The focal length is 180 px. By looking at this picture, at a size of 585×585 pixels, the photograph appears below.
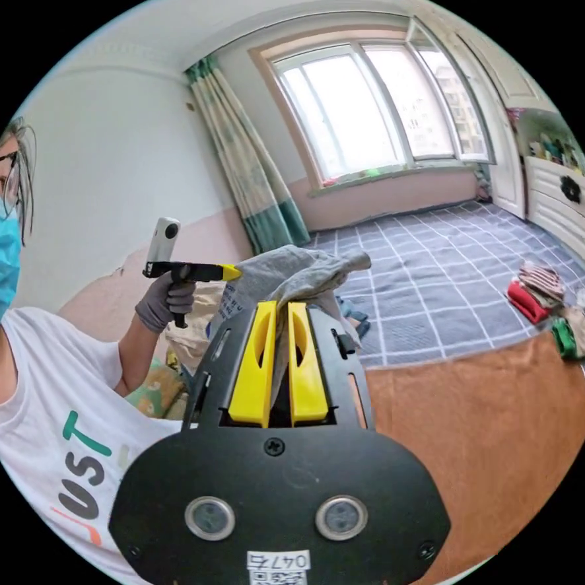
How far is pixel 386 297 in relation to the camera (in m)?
0.843

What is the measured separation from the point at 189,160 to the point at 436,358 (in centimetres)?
212.5

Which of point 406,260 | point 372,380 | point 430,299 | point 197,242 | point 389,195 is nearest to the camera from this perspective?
point 372,380

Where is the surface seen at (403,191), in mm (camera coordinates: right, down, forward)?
(1175, -1097, 1619)

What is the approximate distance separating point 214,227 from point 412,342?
1.707 meters

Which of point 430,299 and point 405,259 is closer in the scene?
point 430,299

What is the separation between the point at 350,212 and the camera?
188.6 centimetres

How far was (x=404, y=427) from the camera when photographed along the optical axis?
14.39 inches

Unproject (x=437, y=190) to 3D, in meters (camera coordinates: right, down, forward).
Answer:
(1.577, -1.144, 1.491)

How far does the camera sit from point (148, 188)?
3.046ft

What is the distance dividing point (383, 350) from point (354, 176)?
1913 mm

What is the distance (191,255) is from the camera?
1.283 meters

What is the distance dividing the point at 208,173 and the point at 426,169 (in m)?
2.230

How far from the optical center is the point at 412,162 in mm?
1535

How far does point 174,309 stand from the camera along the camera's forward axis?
27.9 centimetres

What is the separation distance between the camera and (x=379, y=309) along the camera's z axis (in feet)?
2.603

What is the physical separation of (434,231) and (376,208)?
2.411ft

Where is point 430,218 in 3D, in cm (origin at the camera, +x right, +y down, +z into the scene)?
(135.4, -75.5, 146.1)

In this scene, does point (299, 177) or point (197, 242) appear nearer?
point (197, 242)

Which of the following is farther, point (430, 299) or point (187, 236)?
point (187, 236)

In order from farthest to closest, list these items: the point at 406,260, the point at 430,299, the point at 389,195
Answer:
the point at 389,195, the point at 406,260, the point at 430,299

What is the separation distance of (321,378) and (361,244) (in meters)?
1.558

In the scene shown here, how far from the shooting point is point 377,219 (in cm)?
182.1
